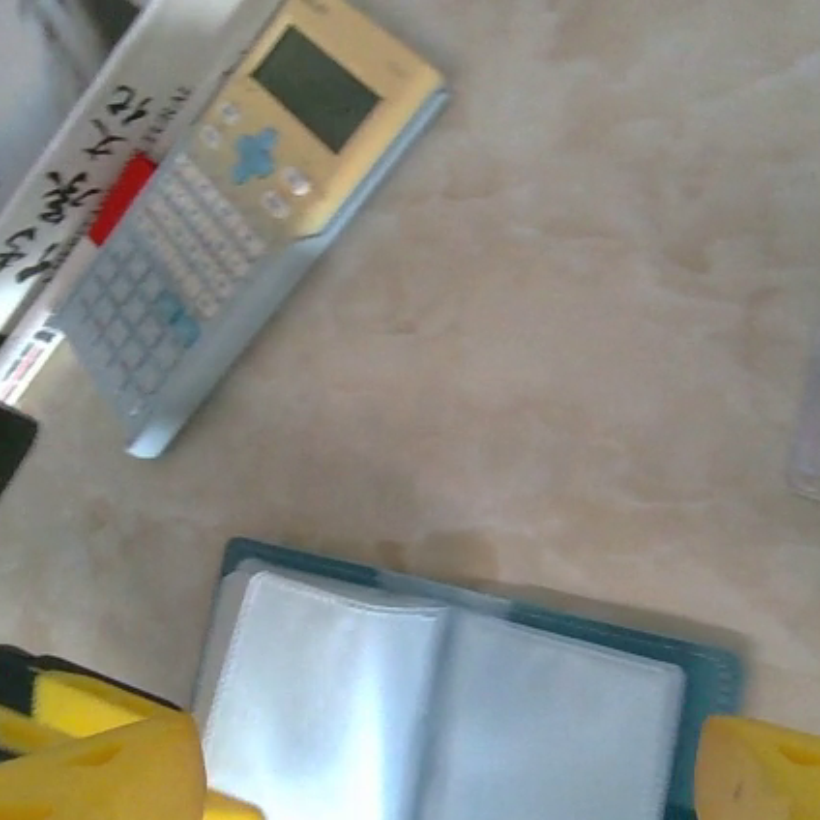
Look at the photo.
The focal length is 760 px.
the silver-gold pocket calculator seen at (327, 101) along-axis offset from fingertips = 20.5 centimetres
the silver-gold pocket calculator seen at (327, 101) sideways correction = left 3.9 centimetres
